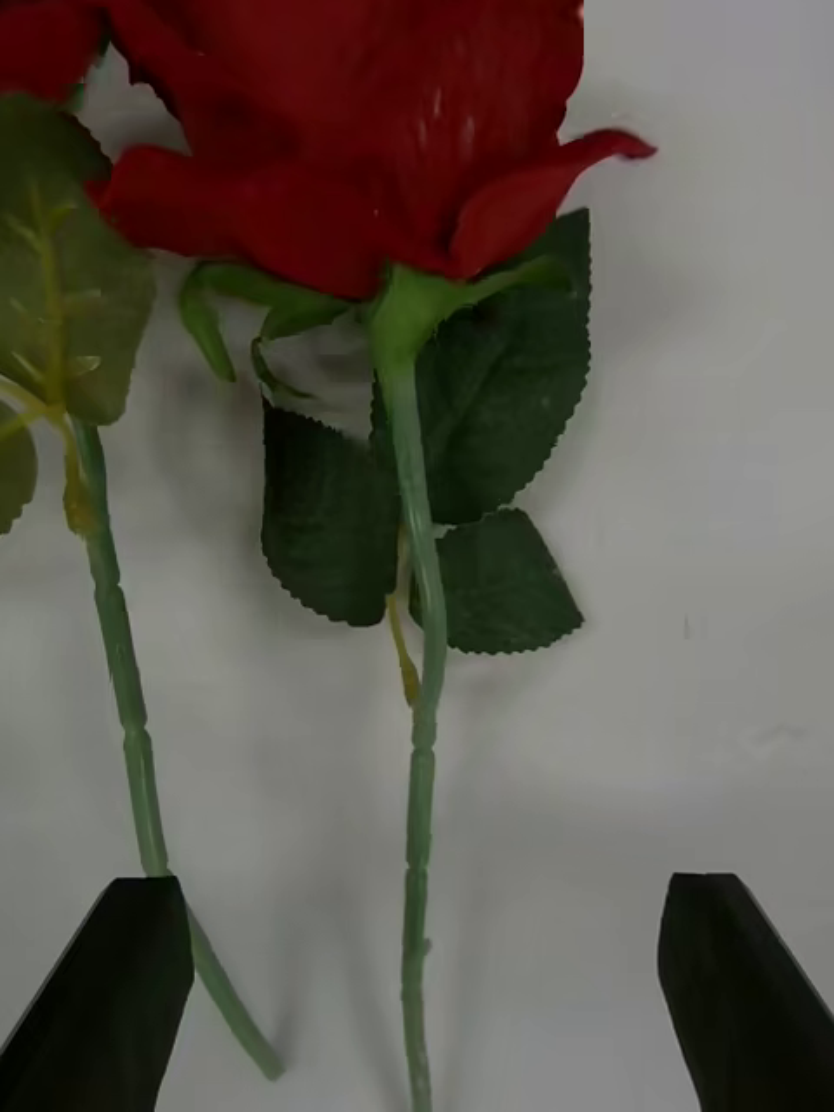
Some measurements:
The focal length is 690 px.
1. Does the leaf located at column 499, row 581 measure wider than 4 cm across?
no
